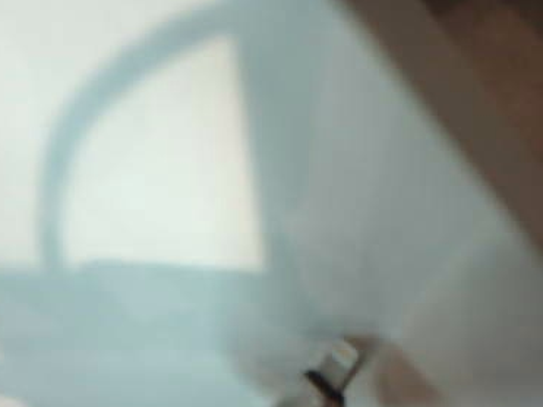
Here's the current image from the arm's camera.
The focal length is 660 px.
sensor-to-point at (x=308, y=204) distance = 4 inches
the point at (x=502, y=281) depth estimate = 4 inches
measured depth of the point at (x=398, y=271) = 4 inches
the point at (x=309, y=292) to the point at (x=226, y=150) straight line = 1 inch
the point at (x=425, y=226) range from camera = 3 inches
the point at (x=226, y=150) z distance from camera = 3 inches
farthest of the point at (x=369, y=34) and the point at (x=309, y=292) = the point at (x=309, y=292)
